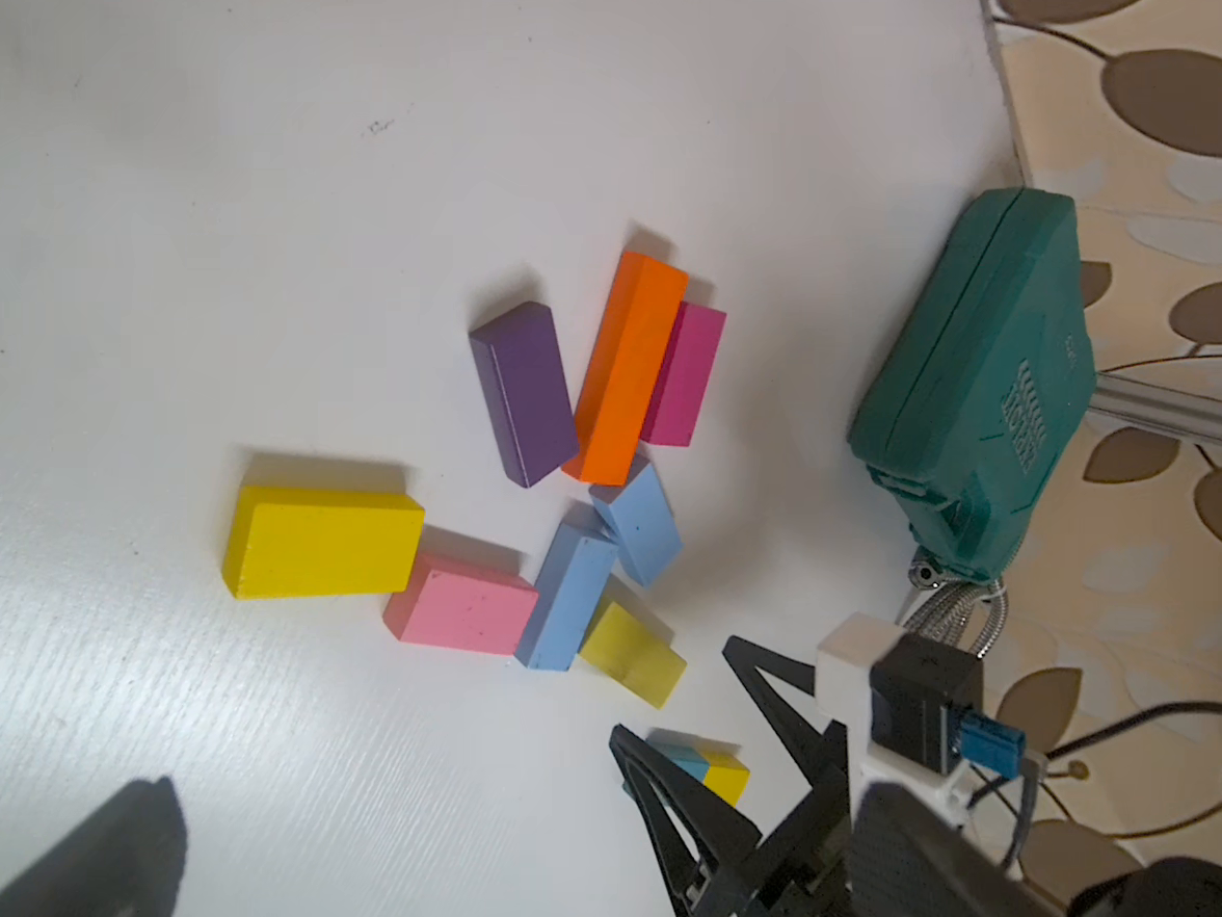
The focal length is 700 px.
How wide must the gripper open to fit around the small yellow block at (308, 541)? (Unit: mm) No need to be exact. -> About 32 millimetres across.
Length of the small yellow block at (308, 541)? (Unit: mm) No need to be exact. -> It comes to about 61 millimetres.
Of the pink block at (468, 605) and the small yellow block at (308, 541), which lies nearer to the camera? -> the small yellow block
